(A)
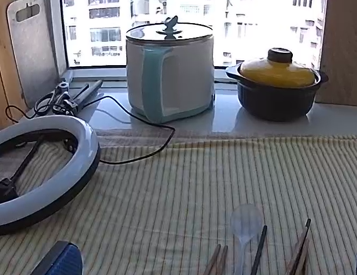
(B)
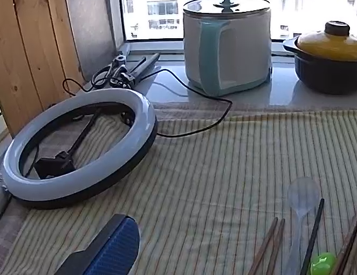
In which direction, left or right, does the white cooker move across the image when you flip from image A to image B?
right
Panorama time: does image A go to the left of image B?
no
